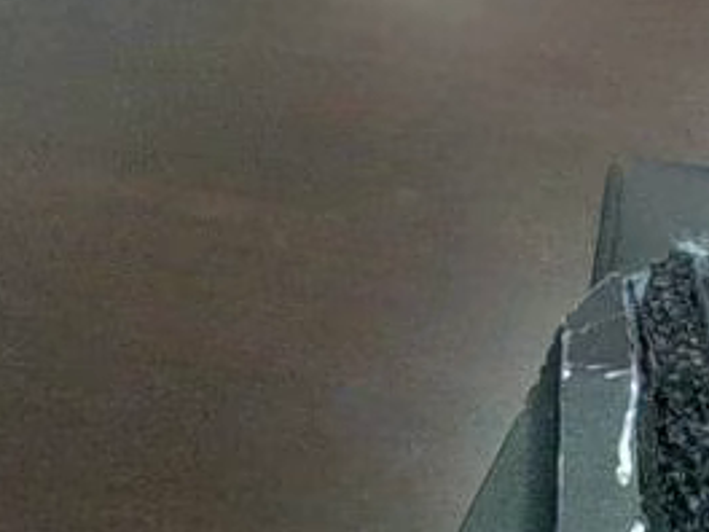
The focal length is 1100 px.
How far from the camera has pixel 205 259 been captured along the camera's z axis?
0.292 m

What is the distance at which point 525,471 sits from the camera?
3.23 inches

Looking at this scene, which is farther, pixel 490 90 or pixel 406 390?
pixel 490 90

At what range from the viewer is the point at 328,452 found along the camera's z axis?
0.246 meters

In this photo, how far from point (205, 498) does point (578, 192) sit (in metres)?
0.128

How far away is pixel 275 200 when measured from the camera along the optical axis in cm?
30.8

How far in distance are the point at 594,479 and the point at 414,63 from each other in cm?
28.9

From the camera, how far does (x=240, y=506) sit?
0.238 m

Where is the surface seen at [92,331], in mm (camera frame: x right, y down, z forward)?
(-60, 15, 277)

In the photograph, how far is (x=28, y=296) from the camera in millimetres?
287

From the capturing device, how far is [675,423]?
3.11 inches

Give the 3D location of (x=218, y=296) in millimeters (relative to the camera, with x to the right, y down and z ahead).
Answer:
(-32, 8, 282)

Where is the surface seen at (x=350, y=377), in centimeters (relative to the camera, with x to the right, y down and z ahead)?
(0.0, 2.6, 26.0)

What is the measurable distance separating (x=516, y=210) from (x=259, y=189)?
2.75 inches

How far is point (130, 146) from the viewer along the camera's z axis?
32.8cm

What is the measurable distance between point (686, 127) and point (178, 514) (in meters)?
0.181

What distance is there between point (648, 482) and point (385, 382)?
184mm

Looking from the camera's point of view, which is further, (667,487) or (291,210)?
(291,210)

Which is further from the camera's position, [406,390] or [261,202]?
[261,202]

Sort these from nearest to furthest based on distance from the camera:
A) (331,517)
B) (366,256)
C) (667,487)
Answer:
(667,487)
(331,517)
(366,256)

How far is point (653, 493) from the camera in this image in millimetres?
75

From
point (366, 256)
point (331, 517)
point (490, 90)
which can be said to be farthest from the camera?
point (490, 90)
